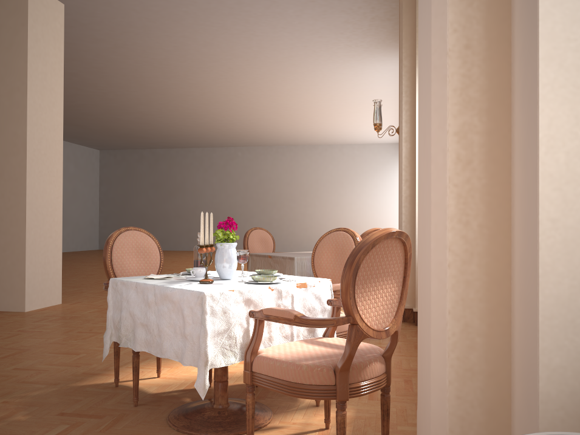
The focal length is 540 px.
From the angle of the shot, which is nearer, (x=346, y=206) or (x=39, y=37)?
(x=39, y=37)

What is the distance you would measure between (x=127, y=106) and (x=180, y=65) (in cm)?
403

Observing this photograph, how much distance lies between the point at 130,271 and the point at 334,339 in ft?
4.68

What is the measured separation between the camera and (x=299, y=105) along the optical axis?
1358cm

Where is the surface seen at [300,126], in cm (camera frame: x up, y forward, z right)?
(277, 1634, 33)

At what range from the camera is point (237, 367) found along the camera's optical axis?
11.7 ft

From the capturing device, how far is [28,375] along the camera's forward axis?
11.0 ft

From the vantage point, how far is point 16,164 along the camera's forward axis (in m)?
5.87

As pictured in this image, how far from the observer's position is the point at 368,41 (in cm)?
888

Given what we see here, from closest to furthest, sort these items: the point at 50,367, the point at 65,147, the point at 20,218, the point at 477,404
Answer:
the point at 477,404 < the point at 50,367 < the point at 20,218 < the point at 65,147

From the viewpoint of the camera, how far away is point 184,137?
1853 cm

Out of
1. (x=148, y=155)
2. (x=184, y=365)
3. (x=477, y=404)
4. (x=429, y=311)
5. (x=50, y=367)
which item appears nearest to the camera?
(x=477, y=404)

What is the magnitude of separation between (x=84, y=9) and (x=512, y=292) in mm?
8021

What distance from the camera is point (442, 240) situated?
107cm

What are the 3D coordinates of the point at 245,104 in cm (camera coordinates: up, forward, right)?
(283, 1353, -111)

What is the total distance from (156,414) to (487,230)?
2154mm

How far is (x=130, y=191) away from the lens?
21427mm

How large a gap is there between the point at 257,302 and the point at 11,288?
4625 mm

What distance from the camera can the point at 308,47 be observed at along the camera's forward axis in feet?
30.3

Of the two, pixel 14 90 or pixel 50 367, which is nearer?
pixel 50 367

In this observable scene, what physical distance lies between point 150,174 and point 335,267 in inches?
749

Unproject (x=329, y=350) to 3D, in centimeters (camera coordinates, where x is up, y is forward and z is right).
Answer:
(-54, 218, 16)

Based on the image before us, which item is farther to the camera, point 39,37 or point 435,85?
point 39,37
